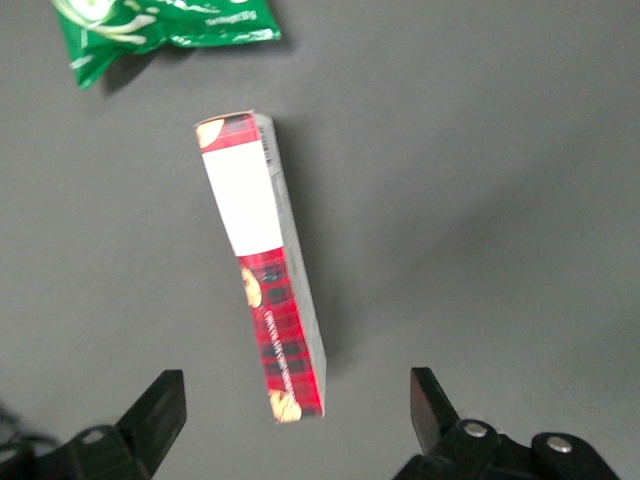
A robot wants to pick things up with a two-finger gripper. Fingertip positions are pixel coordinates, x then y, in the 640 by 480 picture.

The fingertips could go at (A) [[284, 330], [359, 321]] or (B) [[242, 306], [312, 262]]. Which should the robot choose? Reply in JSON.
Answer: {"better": "B", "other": "finger_hits_object"}

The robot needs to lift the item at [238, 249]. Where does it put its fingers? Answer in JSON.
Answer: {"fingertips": [[239, 277], [309, 265]]}

